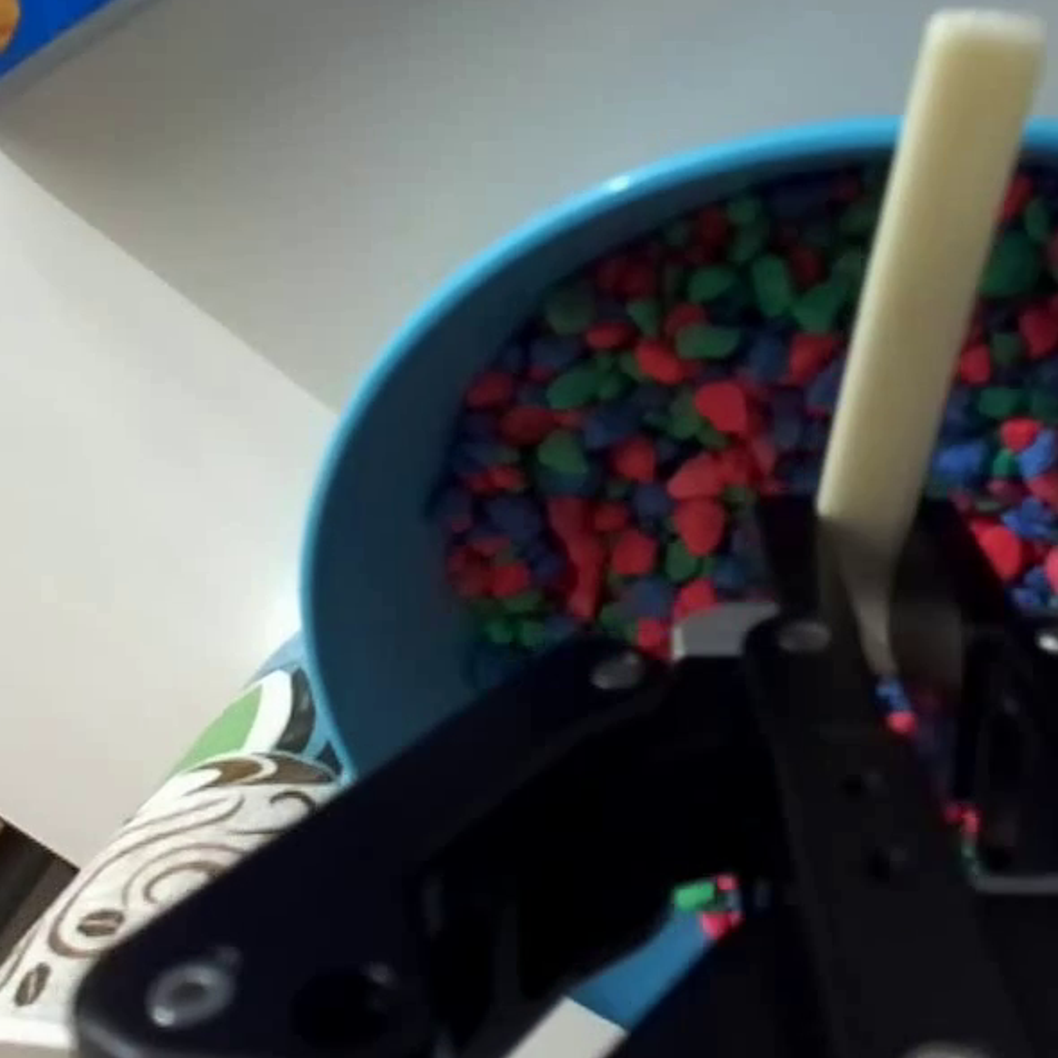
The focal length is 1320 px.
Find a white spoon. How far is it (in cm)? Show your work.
Location: (924, 302)
Opposite edges: (854, 318), (963, 346)
Apparent span = √((963 − 854)² + (346 − 318)²) = 113 px
Actual span ≈ 1.2 cm
Distance from the camera = focal length × actual span ÷ apparent span = 1320 × 1.2 ÷ 113 = 14.0 cm
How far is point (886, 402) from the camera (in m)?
0.147
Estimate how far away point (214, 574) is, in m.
0.285
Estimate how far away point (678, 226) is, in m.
0.172
